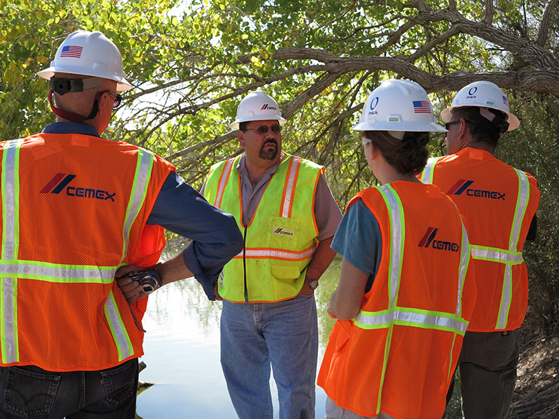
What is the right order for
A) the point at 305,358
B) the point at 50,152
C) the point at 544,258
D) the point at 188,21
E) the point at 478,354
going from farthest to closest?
1. the point at 544,258
2. the point at 188,21
3. the point at 305,358
4. the point at 478,354
5. the point at 50,152

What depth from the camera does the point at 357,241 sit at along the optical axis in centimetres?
215

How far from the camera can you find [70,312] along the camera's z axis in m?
1.85

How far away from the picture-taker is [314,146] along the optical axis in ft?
21.6

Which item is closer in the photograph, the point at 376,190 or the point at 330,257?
the point at 376,190

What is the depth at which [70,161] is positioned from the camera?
6.15 ft

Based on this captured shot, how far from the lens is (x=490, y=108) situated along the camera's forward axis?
3250mm

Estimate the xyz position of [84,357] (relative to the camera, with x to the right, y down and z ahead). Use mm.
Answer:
(-649, 491, 1862)

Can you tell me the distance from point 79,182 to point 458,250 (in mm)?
1439

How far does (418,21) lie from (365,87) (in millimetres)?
1298

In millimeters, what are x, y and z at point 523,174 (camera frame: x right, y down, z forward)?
(1336, -194, 3076)

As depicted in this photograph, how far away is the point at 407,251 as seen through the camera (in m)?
2.12

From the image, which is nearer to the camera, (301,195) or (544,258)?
(301,195)

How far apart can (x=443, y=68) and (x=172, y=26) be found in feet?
12.4

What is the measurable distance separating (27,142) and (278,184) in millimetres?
1984

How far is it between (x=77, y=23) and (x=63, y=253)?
4032mm

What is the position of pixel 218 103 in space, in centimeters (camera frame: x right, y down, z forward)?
(-62, -108, 570)

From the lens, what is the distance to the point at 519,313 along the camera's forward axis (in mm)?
2998

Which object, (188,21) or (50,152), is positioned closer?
(50,152)

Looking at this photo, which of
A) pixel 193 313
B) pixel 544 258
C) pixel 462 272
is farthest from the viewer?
pixel 193 313

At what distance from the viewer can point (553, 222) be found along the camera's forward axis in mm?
6391

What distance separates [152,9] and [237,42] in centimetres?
93

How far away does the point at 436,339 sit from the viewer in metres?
2.21
